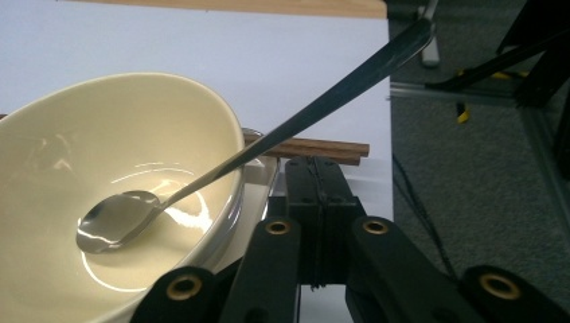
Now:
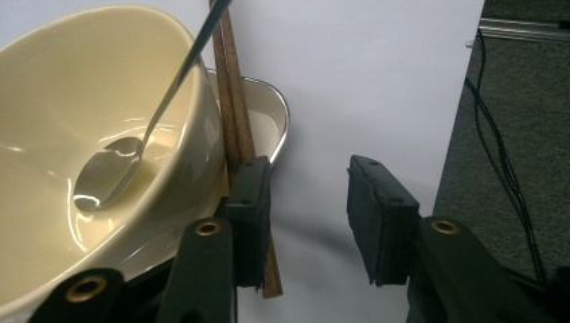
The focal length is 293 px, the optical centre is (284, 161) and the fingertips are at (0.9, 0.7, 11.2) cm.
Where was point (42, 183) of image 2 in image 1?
[44, 221]
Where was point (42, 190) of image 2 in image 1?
[44, 228]
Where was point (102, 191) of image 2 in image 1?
[115, 231]
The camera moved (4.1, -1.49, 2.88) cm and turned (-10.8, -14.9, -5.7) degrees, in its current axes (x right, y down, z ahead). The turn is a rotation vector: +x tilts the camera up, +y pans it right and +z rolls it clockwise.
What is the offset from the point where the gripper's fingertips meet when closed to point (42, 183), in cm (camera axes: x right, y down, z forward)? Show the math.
Match in image 1: (44, 221)
Lens distortion: small
Without the rotation = (44, 221) rotated by (10.8, 14.9, 5.7) degrees = (152, 143)
Shift in x = 152 - 42 = 110 px
Pixels from centre = 152 - 284 = -132 px
Depth = (focal length × move right - pixels from centre × move ahead) / shift = (293 × 4.1 - (-132) × 2.88) / 110 = (1201.3 - (-380.16)) / 110 = 1581.46 / 110 = 14.4 cm
Right of the camera = (x - centre x) × depth / focal length = (42 - 284) × 14.4 / 293 = -11.9 cm
Down from the camera = (y - centre y) × depth / focal length = (183 - 161) × 14.4 / 293 = 1.1 cm
Offset = (right, down, depth) - fingertips = (-11.9, 1.1, 14.4) - (0.9, 0.7, 11.2) = (-12.8, 0.4, 3.2) cm
Between the fingers? no
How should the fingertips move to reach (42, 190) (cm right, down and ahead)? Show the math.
Match in image 1: (44, 228)
Lens distortion: small
Without the rotation = (44, 228) rotated by (10.8, 14.9, 5.7) degrees = (152, 149)
Shift in x = 152 - 42 = 110 px
Pixels from centre = 152 - 284 = -132 px
Depth = (focal length × move right - pixels from centre × move ahead) / shift = (293 × 4.1 - (-132) × 2.88) / 110 = (1201.3 - (-380.16)) / 110 = 1581.46 / 110 = 14.4 cm
Right of the camera = (x - centre x) × depth / focal length = (42 - 284) × 14.4 / 293 = -11.9 cm
Down from the camera = (y - centre y) × depth / focal length = (190 - 161) × 14.4 / 293 = 1.4 cm
Offset = (right, down, depth) - fingertips = (-11.9, 1.4, 14.4) - (0.9, 0.7, 11.2) = (-12.8, 0.7, 3.2) cm
Between the fingers? no
